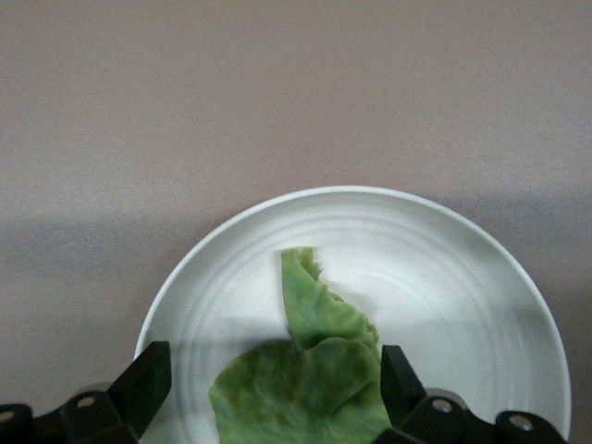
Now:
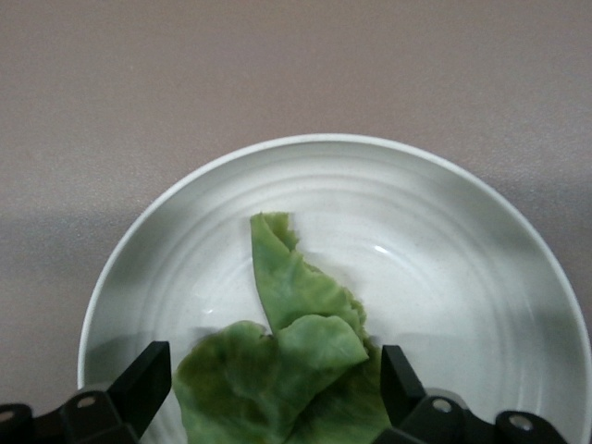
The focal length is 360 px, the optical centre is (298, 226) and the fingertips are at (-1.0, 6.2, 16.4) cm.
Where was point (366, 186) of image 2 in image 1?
[381, 226]
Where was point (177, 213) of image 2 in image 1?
[217, 247]
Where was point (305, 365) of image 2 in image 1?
[329, 380]
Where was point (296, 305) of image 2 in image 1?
[320, 327]
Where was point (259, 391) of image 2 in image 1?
[288, 403]
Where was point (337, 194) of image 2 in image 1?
[355, 232]
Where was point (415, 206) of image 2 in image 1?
[422, 243]
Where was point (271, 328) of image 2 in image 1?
[297, 348]
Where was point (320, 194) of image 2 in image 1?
[341, 232]
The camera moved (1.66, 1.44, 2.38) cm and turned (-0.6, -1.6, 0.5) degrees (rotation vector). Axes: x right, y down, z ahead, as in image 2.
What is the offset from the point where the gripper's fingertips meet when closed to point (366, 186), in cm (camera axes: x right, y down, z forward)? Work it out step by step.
Match in image 1: (381, 226)
Lens distortion: small
Without the rotation = (381, 226) rotated by (0.6, 1.6, -0.5) degrees = (392, 221)
Parallax in y = 221 − 186 = 35 px
Pixels from centre = 221 − 226 = -5 px
Depth = (focal length × move down − pixels from centre × move ahead) / parallax = (360 × 1.44 − (-5) × 2.38) / 35 = (518.4 − (-11.9)) / 35 = 530.3 / 35 = 15.2 cm
Right of the camera = (x − centre x) × depth / focal length = (366 − 298) × 15.2 / 360 = 2.9 cm
Down from the camera = (y − centre y) × depth / focal length = (186 − 226) × 15.2 / 360 = -1.7 cm
From the fingertips = (right, down, depth) − fingertips = (2.9, -1.7, 15.2) − (-1.0, 6.2, 16.4) = (3.9, -7.9, -1.2) cm
Is that point where the fingertips would close? no
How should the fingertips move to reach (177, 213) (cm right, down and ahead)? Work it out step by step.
Match in image 1: (217, 247)
Lens distortion: small
Without the rotation = (217, 247) rotated by (0.6, 1.6, -0.5) degrees = (228, 244)
Parallax in x = 228 − 177 = 51 px
Pixels from centre = 228 − 298 = -70 px
Depth = (focal length × move right − pixels from centre × move ahead) / parallax = (360 × 1.66 − (-70) × 2.38) / 51 = (597.6 − (-166.6)) / 51 = 764.2 / 51 = 15.0 cm
Right of the camera = (x − centre x) × depth / focal length = (177 − 298) × 15.0 / 360 = -5.0 cm
Down from the camera = (y − centre y) × depth / focal length = (213 − 226) × 15.0 / 360 = -0.5 cm
From the fingertips = (right, down, depth) − fingertips = (-5.0, -0.5, 15.0) − (-1.0, 6.2, 16.4) = (-4.0, -6.7, -1.4) cm
Is that point where the fingertips would close? no
